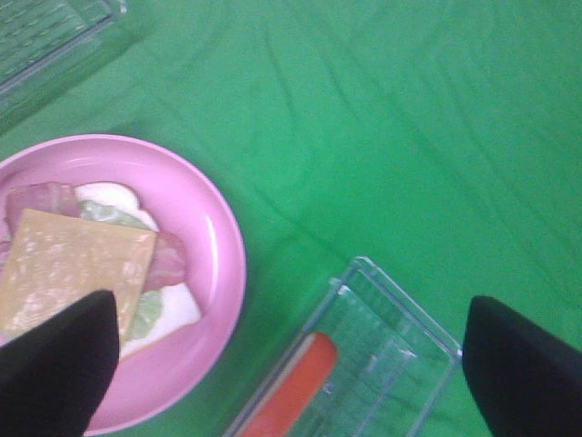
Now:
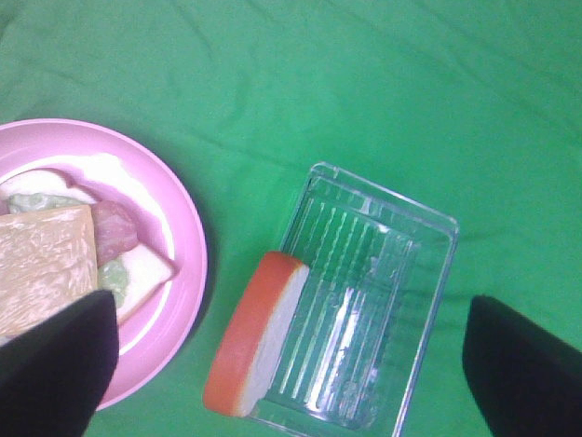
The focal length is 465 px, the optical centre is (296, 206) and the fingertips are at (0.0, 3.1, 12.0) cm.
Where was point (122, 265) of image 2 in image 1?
[160, 297]
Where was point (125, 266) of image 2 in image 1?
[162, 298]
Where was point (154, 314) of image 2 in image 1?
[168, 352]
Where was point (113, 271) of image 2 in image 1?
[150, 300]
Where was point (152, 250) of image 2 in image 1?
[190, 290]
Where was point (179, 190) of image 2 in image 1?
[235, 242]
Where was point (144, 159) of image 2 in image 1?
[216, 205]
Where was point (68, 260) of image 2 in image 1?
[116, 278]
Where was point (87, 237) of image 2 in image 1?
[142, 261]
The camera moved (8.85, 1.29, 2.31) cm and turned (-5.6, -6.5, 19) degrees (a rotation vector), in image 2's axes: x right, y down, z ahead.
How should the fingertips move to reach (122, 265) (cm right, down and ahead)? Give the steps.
Match in image 1: (160, 297)
Lens distortion: small
With the camera's turn undone = (160, 297) rotated by (5.6, 6.5, -19) degrees = (245, 279)
Disparity in x = 245 - 122 = 123 px
Pixels from centre = 245 - 296 = -51 px
Depth = (focal length * move right - pixels from centre * move ahead) / disparity = (465 * 8.85 - (-51) * 2.31) / 123 = (4115.25 - (-117.81)) / 123 = 4233.06 / 123 = 34.4 cm
Right of the camera = (x - centre x) * depth / focal length = (122 - 296) * 34.4 / 465 = -12.9 cm
Down from the camera = (y - centre y) * depth / focal length = (265 - 206) * 34.4 / 465 = 4.4 cm
From the fingertips = (right, down, depth) - fingertips = (-12.9, 4.4, 34.4) - (0.0, 3.1, 12.0) = (-12.9, 1.3, 22.4) cm
Between the fingers? no
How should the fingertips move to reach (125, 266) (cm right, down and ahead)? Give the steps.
Match in image 1: (162, 298)
Lens distortion: small
With the camera's turn undone = (162, 298) rotated by (5.6, 6.5, -19) degrees = (247, 279)
Disparity in x = 247 - 125 = 122 px
Pixels from centre = 247 - 296 = -49 px
Depth = (focal length * move right - pixels from centre * move ahead) / disparity = (465 * 8.85 - (-49) * 2.31) / 122 = (4115.25 - (-113.19)) / 122 = 4228.44 / 122 = 34.7 cm
Right of the camera = (x - centre x) * depth / focal length = (125 - 296) * 34.7 / 465 = -12.8 cm
Down from the camera = (y - centre y) * depth / focal length = (266 - 206) * 34.7 / 465 = 4.5 cm
From the fingertips = (right, down, depth) - fingertips = (-12.8, 4.5, 34.7) - (0.0, 3.1, 12.0) = (-12.8, 1.4, 22.7) cm
Between the fingers? no
